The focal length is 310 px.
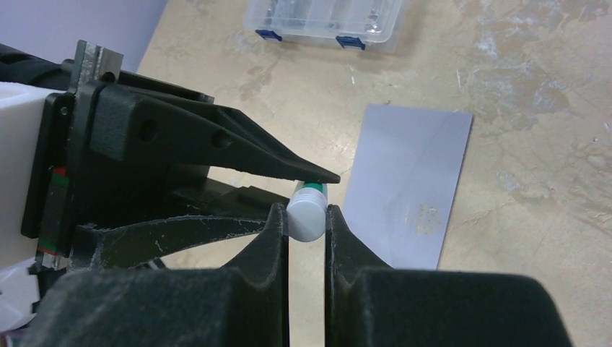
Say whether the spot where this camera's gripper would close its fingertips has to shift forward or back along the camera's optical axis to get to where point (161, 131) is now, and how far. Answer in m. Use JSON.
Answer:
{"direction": "back", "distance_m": 0.041}

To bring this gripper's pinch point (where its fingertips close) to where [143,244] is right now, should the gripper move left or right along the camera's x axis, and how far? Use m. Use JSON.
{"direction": "left", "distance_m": 0.063}

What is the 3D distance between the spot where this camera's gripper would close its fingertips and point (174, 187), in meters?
0.070

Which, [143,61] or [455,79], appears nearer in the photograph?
[455,79]

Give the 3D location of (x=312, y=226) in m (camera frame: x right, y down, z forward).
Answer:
(0.000, 0.021, 0.137)

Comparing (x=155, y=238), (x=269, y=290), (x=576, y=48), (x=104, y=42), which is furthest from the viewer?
(x=104, y=42)

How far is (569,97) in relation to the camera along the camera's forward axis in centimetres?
26.6

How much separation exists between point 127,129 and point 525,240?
307mm

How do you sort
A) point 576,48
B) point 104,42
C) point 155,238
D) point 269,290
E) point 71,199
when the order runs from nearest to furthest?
point 269,290, point 71,199, point 155,238, point 576,48, point 104,42

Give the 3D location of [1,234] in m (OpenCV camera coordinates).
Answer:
(-0.096, 0.017, 0.095)

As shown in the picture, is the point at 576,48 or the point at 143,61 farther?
the point at 143,61

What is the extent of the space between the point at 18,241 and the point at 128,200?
35mm

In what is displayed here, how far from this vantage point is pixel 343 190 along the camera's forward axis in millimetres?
359

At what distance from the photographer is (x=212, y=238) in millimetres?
146

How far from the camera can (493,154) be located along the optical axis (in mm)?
289

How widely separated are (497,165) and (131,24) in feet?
2.118

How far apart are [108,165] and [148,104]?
3.0 cm

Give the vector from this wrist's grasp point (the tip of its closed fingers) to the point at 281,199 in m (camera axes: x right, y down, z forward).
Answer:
(-0.017, -0.012, 0.046)

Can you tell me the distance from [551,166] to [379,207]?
15.6 cm

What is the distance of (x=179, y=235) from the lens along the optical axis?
133 millimetres

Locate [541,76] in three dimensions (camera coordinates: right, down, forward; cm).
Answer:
(20.5, -9.0, 27.7)

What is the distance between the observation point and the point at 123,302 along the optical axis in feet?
0.105

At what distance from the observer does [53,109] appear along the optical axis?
9.6 cm

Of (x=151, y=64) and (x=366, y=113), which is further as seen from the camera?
(x=151, y=64)

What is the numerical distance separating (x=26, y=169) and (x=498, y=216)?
32.1 cm

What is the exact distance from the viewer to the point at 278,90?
0.419m

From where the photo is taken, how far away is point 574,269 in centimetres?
25.3
